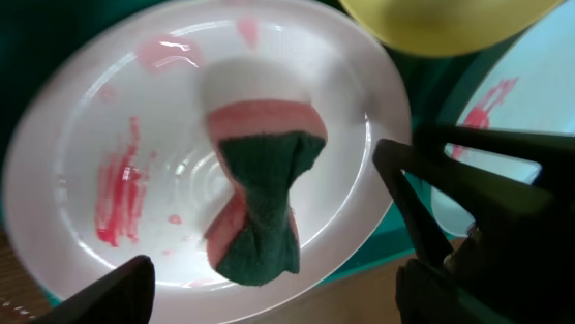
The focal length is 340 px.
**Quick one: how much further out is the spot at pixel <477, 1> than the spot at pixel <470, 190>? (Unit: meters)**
0.041 m

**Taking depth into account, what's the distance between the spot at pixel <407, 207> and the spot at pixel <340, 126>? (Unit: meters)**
0.054 m

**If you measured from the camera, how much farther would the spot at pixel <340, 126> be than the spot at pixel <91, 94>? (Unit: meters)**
0.057 m

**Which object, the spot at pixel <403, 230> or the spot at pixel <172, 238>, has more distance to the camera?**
the spot at pixel <403, 230>

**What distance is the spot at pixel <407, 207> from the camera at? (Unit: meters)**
0.160 m

